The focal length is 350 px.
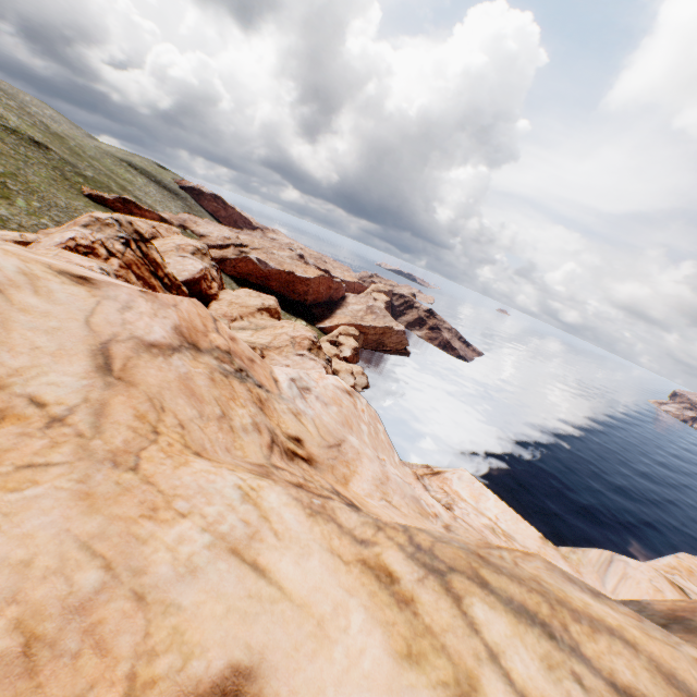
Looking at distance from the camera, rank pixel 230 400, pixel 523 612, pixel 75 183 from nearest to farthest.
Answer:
pixel 523 612, pixel 230 400, pixel 75 183

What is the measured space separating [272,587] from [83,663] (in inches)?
78.2

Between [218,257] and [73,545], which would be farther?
[218,257]

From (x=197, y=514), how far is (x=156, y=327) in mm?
4648

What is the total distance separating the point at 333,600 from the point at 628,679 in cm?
387

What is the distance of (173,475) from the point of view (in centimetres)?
534

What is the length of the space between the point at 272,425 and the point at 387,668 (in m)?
5.68

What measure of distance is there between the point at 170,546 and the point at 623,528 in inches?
2892

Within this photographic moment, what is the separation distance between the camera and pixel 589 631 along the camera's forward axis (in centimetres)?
501

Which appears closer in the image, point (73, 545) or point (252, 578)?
point (73, 545)

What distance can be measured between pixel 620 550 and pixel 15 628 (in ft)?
222

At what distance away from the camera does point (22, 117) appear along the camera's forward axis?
213 ft

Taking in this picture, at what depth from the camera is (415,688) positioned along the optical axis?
3.93 metres

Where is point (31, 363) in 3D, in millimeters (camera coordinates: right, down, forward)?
(-4825, 223, 5297)

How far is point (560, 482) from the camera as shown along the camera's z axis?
201ft

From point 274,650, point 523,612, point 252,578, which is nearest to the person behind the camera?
point 274,650

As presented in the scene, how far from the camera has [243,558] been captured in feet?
15.2

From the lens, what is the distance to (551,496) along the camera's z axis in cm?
5594

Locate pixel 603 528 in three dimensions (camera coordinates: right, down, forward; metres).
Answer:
(38.91, 27.46, 53.09)

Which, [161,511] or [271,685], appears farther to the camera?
[161,511]

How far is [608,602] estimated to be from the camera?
19.0ft

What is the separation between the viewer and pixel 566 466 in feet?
225

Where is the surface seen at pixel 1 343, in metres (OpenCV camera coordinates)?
(-5.19, -0.07, 5.22)
